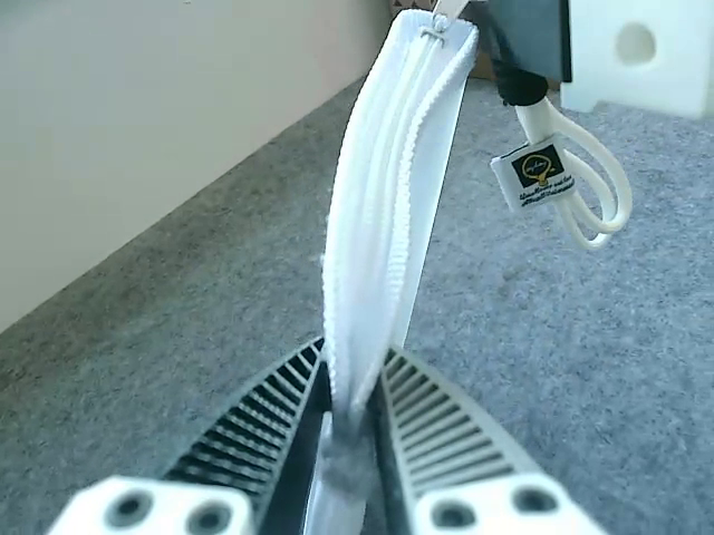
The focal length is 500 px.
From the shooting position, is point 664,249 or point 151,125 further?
point 151,125

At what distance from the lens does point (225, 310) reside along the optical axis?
485mm

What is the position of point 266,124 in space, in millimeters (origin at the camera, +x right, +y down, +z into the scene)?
(-129, -200, 702)

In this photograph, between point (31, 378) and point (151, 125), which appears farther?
point (151, 125)

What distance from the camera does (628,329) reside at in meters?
0.375

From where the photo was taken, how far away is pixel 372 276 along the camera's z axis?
0.134 metres

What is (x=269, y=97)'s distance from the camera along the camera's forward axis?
0.689 meters

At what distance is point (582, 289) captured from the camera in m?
0.410

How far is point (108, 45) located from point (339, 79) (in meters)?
0.340

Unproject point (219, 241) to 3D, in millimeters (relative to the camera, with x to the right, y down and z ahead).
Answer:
(-156, -30, 565)

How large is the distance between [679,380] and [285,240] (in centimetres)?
37.4

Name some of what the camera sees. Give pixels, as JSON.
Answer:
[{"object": "small label", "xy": [536, 169]}]

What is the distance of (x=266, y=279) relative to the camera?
50.5 centimetres

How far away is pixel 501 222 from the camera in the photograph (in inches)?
19.18

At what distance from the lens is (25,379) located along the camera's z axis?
478 millimetres

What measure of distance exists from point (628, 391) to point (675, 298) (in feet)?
0.316

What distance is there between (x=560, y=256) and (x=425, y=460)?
1.293ft
